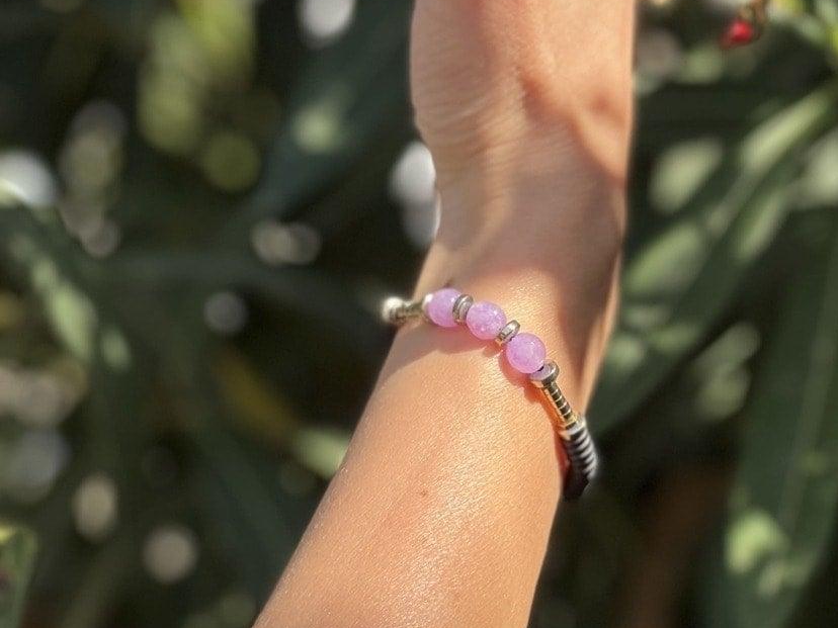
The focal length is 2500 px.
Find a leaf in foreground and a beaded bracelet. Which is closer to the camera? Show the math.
Leaf in foreground: pixel (802, 429), depth ≈ 72.5 cm
Beaded bracelet: pixel (517, 360), depth ≈ 48.7 cm
Compare the depths: 48.7 < 72.5
Answer: beaded bracelet
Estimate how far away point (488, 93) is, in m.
0.522
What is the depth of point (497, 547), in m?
0.467
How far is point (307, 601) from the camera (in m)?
0.455
